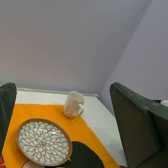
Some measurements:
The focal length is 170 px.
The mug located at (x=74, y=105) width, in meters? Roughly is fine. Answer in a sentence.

The breadth of the mug located at (x=74, y=105) is about 0.09 m.

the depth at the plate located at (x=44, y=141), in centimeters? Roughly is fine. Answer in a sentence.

The range from the camera to the plate located at (x=44, y=141) is 62 cm.

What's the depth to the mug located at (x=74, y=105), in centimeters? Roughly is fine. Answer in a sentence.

In camera coordinates, the mug located at (x=74, y=105) has a depth of 79 cm.

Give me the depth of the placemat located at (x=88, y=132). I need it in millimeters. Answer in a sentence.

In this image, the depth of the placemat located at (x=88, y=132) is roughly 790 mm.

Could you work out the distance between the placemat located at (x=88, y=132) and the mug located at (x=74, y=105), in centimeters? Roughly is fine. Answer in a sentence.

The real-world distance between the placemat located at (x=88, y=132) and the mug located at (x=74, y=105) is approximately 14 cm.

